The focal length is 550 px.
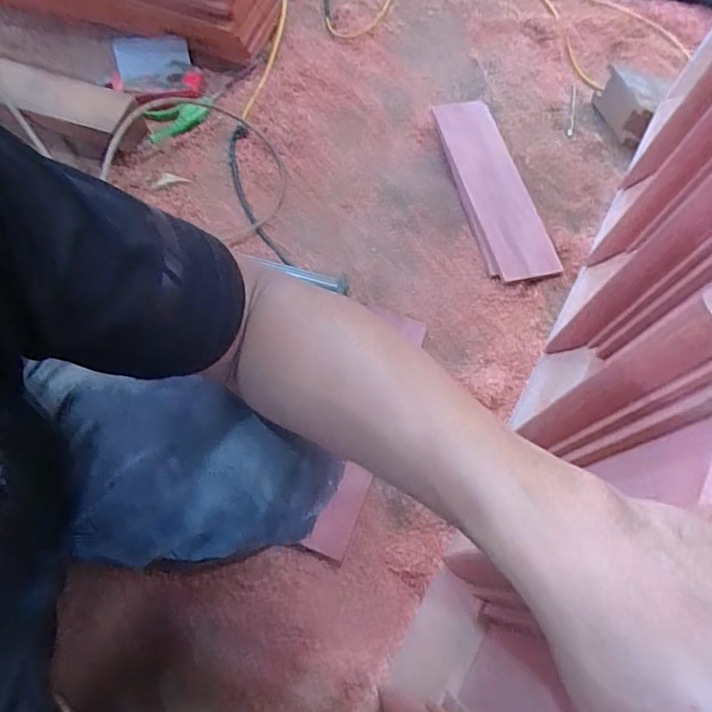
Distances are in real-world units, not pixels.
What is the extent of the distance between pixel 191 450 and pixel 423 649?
0.325m

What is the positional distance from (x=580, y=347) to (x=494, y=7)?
0.807m

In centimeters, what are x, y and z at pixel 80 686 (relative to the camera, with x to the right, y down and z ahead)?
(-30.6, 36.7, 61.2)

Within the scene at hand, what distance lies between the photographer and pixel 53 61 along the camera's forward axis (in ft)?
3.319

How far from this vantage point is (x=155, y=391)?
1.294 feet

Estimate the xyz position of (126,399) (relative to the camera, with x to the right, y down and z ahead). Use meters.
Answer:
(-0.167, 0.032, 0.400)

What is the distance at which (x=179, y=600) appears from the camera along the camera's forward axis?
0.663 m

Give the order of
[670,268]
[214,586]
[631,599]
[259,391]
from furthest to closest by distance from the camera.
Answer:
[214,586] → [670,268] → [259,391] → [631,599]

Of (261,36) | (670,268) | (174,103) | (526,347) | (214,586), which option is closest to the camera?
(670,268)

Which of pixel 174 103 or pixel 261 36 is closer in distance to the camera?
pixel 174 103

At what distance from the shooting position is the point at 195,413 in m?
0.374

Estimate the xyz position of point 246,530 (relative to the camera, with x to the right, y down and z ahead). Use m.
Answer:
(-0.071, 0.113, 0.357)

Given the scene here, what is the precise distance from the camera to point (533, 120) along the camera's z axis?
0.973 metres

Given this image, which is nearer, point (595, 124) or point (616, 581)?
point (616, 581)

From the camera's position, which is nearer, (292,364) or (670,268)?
(292,364)

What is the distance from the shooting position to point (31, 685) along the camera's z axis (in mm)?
395

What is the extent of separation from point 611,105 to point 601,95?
0.123 ft

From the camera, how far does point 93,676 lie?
2.028ft

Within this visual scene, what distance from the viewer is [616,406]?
396 millimetres

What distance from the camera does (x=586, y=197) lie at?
91.5cm

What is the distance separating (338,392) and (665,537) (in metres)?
0.154

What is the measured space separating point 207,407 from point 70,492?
14.5 centimetres

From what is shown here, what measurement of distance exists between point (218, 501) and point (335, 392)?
12.8cm
